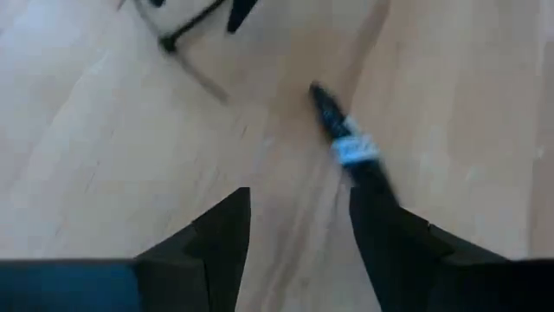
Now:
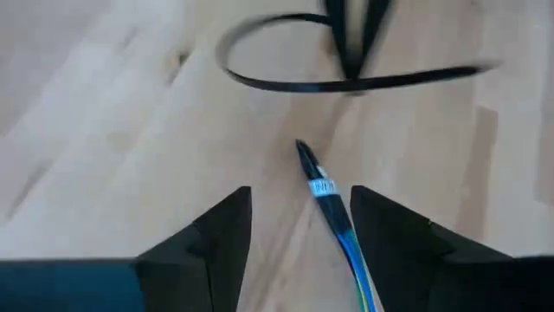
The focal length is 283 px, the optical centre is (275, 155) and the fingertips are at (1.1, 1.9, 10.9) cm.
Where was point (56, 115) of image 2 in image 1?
out of view
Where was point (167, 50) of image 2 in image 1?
out of view
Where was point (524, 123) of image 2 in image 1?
out of view
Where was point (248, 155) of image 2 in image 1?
[248, 109]
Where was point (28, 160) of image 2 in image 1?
out of view
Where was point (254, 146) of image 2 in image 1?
[255, 96]
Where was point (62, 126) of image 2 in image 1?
out of view
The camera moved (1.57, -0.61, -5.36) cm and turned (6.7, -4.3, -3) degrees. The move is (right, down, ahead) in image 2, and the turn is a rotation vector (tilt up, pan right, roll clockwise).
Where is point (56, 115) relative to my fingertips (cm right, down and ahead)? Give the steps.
Same point in image 1: out of view, so can't triangulate
Depth by eye ≈ 20.3 cm
Right of the camera ≈ -15.9 cm
Down from the camera ≈ -2.9 cm
From the fingertips = (right, down, depth) - fingertips = (-15.9, -2.9, 20.3) - (1.1, 1.9, 10.9) = (-17.0, -4.8, 9.4) cm
Between the fingers? no
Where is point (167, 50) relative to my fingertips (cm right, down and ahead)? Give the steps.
Same point in image 1: out of view, so can't triangulate
Depth by eye ≈ 22.3 cm
Right of the camera = (x - centre x) * depth / focal length = (167 - 275) * 22.3 / 283 = -8.5 cm
Down from the camera = (y - centre y) * depth / focal length = (50 - 155) * 22.3 / 283 = -8.3 cm
From the fingertips = (right, down, depth) - fingertips = (-8.5, -8.3, 22.3) - (1.1, 1.9, 10.9) = (-9.6, -10.2, 11.4) cm
Between the fingers? no
